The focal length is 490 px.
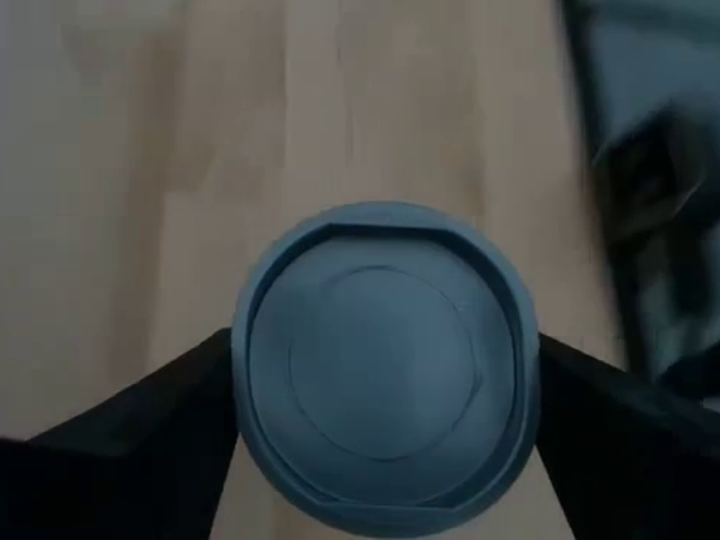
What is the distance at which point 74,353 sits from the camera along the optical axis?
0.156m

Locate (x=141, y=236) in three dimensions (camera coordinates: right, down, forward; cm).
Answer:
(-7.9, -1.2, 17.3)

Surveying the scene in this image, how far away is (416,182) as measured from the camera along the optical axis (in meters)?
0.209

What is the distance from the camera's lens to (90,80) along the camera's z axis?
185 mm

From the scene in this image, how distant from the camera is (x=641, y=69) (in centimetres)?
26.8

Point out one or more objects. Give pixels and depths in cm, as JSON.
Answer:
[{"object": "low teal tuna can", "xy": [381, 368], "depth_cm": 10.0}]

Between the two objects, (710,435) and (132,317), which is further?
(132,317)

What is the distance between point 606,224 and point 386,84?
0.120 m

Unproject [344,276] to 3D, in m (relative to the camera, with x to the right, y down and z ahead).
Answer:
(-0.003, 0.001, 0.103)

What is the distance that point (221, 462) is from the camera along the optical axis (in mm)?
85

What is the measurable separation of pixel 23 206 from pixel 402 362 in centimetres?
14.8

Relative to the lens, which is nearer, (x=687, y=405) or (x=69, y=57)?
(x=687, y=405)

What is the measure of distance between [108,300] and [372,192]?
108mm

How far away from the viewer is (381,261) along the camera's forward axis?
4.12 inches

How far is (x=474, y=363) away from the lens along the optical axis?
10.1 centimetres

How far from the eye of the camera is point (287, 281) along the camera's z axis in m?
0.102

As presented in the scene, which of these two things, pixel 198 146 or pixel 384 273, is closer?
pixel 384 273

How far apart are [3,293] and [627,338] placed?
0.795 ft
